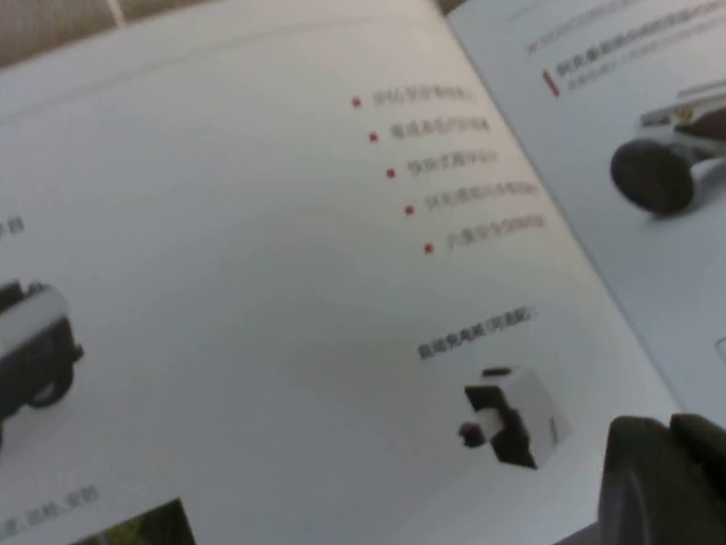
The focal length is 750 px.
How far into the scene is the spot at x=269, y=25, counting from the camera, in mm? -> 210 millimetres.
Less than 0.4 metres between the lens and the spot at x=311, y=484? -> Yes.
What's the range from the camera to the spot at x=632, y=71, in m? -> 0.234 metres.
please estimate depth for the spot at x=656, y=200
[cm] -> 21.8 centimetres.
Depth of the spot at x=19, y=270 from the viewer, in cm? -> 17.7 centimetres.
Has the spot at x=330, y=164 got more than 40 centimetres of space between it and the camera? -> No.
